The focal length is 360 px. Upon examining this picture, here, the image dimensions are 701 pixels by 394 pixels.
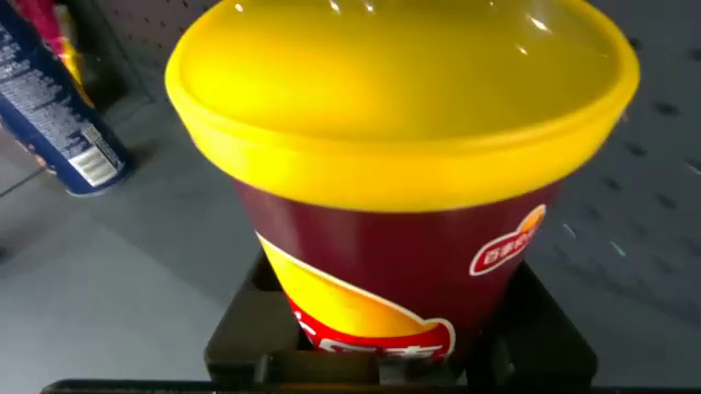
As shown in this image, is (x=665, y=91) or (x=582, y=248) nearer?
(x=665, y=91)

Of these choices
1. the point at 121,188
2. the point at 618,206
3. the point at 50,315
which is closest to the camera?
the point at 618,206

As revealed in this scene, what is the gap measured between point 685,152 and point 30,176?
54.4 cm

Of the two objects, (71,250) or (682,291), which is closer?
(682,291)

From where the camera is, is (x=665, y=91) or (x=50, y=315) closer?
(x=665, y=91)

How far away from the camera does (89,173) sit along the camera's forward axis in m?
0.328

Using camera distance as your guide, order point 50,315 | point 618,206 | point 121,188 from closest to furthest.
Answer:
point 618,206, point 50,315, point 121,188

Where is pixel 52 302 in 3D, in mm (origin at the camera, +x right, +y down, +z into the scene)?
(-231, 79, 275)

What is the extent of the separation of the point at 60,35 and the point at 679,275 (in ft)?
1.774

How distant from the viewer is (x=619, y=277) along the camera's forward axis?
25.1 centimetres

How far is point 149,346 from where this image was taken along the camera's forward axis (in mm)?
247

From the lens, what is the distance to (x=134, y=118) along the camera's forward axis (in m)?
0.428

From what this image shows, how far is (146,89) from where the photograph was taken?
16.97 inches

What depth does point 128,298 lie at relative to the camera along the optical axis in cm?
27.3

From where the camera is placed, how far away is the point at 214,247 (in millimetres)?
299

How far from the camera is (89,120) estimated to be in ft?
1.023

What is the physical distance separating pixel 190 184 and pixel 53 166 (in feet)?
0.365

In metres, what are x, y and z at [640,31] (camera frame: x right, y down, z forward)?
(0.129, -0.076, 0.163)

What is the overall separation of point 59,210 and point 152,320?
0.171 metres

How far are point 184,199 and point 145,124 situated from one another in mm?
146

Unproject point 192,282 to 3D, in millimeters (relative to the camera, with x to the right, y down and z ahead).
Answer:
(-125, 65, 279)

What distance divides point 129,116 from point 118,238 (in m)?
0.190

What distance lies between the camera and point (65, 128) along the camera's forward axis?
29.6cm
